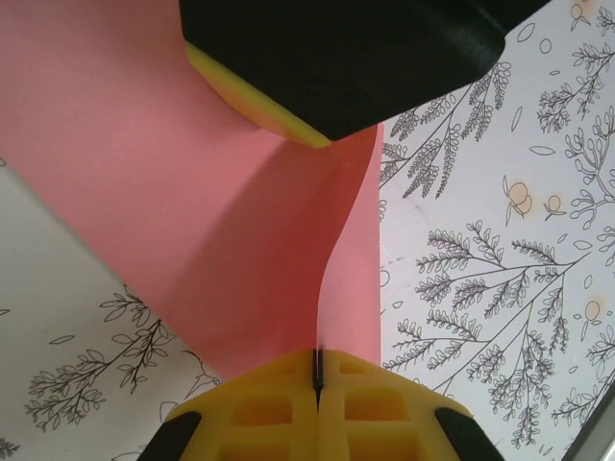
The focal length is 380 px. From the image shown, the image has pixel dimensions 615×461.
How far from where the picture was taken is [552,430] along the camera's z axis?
0.539 ft

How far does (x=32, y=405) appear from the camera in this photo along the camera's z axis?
0.100m

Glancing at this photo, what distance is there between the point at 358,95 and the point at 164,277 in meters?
0.074

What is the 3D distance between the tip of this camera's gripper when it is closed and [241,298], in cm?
3.4

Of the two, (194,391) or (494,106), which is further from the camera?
(494,106)

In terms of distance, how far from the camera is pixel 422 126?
13.4cm

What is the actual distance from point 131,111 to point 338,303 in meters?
0.084

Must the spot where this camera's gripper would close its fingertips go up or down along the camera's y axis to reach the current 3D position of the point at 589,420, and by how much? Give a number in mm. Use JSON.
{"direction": "down", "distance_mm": 53}

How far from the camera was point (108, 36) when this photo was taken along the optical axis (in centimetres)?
10.0

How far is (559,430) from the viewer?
0.166 metres

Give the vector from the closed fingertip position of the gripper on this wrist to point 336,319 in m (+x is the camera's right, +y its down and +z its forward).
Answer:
(0.007, -0.005, 0.029)

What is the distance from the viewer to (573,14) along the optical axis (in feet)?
0.508

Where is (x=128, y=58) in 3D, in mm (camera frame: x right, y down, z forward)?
(-50, -47, 101)

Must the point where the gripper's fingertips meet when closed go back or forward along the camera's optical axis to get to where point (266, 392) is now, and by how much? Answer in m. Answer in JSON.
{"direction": "back", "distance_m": 0.023}

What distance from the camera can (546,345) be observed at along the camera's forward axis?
160 mm

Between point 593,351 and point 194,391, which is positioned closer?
point 194,391

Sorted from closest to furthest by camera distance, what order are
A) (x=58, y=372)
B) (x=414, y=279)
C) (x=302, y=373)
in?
(x=302, y=373)
(x=58, y=372)
(x=414, y=279)

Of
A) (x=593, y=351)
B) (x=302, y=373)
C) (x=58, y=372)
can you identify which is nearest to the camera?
(x=302, y=373)

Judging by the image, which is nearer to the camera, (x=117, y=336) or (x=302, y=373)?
(x=302, y=373)

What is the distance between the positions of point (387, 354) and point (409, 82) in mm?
101

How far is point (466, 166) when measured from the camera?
0.142 m

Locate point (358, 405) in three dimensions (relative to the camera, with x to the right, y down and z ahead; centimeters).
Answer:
(0.9, 3.4, 7.2)

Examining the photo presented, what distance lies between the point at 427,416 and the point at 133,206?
0.290 ft

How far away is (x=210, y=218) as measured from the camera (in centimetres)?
11.0

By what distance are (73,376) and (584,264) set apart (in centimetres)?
20.0

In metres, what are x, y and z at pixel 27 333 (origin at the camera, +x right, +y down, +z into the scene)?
(-0.076, 0.027, 0.099)

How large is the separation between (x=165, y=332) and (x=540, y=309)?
0.149 metres
